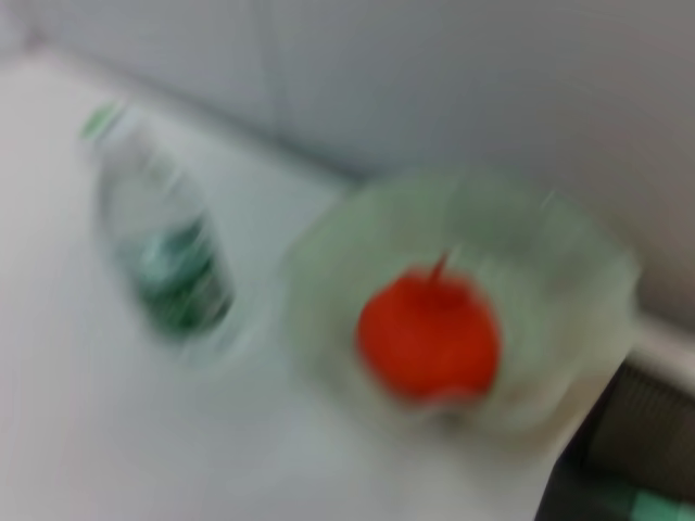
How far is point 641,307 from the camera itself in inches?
19.09

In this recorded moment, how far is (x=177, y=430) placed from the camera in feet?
1.311

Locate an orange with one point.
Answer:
(431, 335)

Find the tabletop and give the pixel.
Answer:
[99, 435]

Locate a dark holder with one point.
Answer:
[641,424]

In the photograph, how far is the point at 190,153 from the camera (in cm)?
61.6

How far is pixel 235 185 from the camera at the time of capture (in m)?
0.576

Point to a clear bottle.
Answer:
(164,255)

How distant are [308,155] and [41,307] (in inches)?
10.12

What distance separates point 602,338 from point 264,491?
210 millimetres

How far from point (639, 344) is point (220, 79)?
1.361ft

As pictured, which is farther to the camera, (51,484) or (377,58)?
(377,58)

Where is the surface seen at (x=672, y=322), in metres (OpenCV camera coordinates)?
(0.228, 0.044, 0.476)

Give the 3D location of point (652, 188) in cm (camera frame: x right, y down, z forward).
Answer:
(18.5, -4.6, 41.3)

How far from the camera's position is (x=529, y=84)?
413 mm

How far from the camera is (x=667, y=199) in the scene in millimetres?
412

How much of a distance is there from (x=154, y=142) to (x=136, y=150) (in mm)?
312

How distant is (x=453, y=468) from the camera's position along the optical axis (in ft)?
1.217

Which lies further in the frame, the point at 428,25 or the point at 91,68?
the point at 91,68

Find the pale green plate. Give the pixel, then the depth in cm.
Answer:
(565, 272), 43.5 cm

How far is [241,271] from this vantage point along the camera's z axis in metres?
0.496

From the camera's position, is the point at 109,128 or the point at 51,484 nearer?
the point at 109,128
